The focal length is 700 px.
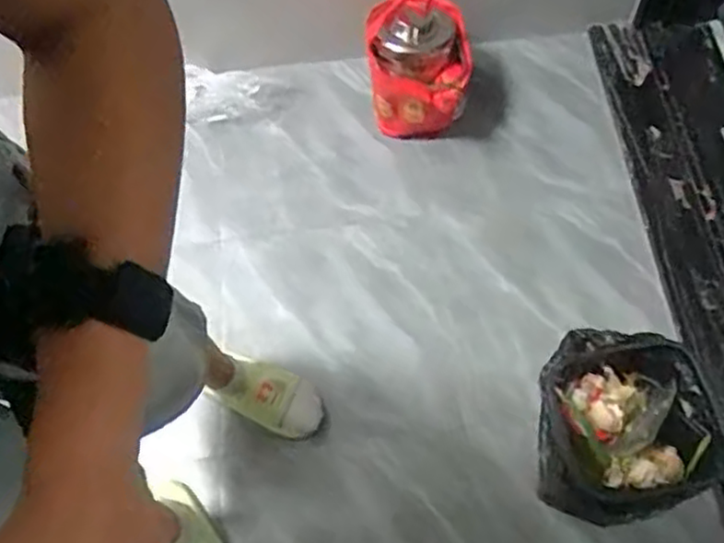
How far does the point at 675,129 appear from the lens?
48.24 inches

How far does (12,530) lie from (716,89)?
1270 millimetres

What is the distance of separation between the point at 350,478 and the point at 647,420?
0.451 metres

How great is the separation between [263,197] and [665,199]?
71.6cm

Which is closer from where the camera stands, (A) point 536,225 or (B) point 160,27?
(B) point 160,27

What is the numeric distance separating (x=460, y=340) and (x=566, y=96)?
50.1 cm

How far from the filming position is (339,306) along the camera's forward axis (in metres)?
1.195

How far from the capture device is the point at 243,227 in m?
1.249

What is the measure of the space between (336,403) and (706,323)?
627 millimetres

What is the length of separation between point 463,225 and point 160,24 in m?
0.966

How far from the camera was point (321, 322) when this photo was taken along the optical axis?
46.90 inches

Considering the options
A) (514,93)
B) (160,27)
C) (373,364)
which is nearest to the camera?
(160,27)

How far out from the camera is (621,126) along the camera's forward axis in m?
1.248

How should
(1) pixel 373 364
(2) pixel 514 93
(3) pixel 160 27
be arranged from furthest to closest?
(2) pixel 514 93 → (1) pixel 373 364 → (3) pixel 160 27

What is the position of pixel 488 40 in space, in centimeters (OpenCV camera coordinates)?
(25.3, -46.3, 138.3)

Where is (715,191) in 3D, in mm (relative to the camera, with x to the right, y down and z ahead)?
(621, -140, 1202)

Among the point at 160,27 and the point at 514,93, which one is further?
the point at 514,93

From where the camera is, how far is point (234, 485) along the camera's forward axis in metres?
1.109

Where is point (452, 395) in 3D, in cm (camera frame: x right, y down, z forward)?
(14.5, 19.8, 111.6)

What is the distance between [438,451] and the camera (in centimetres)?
108.6

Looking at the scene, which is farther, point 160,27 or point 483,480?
point 483,480

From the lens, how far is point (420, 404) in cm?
112.0

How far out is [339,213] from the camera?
1249mm
